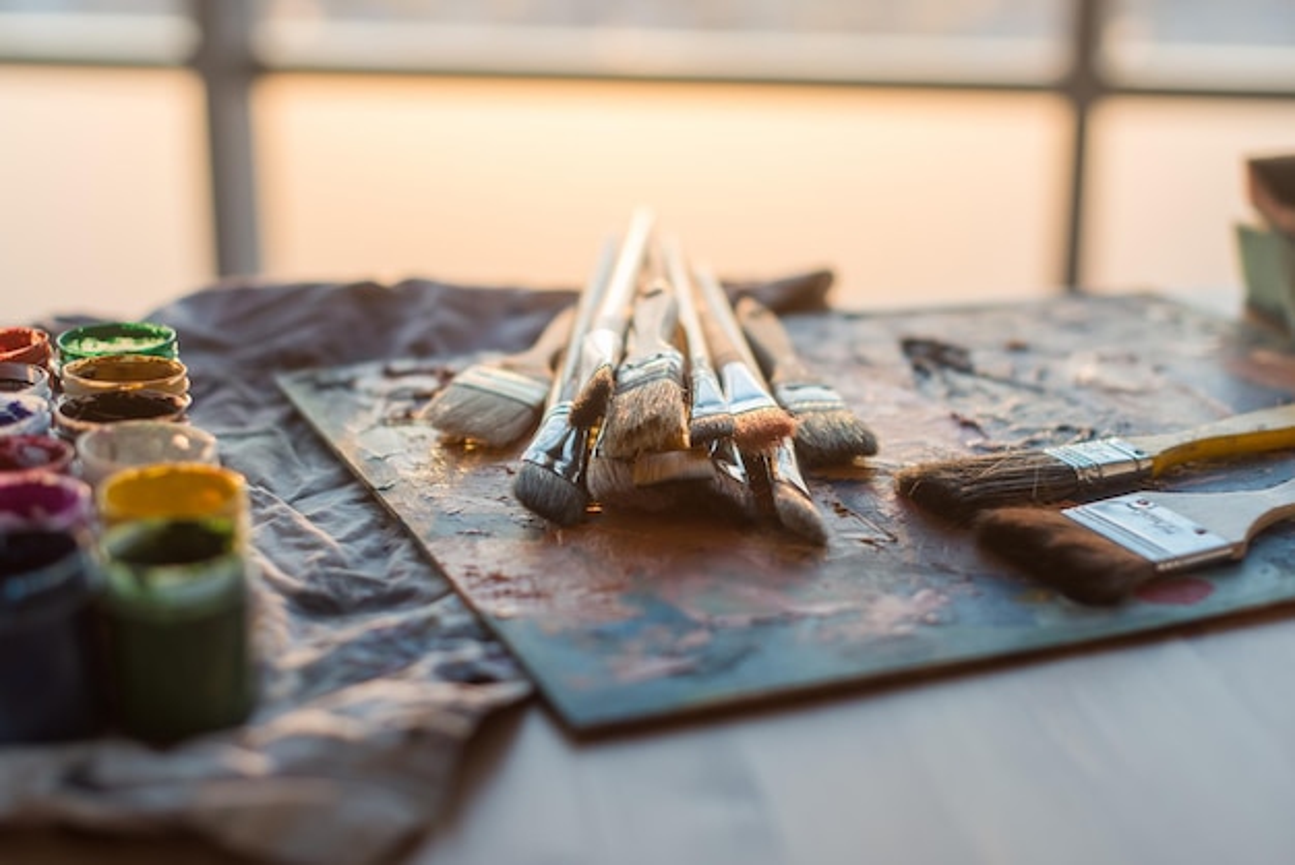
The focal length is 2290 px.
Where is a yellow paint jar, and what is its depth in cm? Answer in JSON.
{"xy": [174, 495], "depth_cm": 64.5}
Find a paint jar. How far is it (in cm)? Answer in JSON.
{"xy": [176, 628], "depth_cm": 59.1}
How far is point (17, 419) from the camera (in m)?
0.695
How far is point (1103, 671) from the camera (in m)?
0.663
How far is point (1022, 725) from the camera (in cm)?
63.9
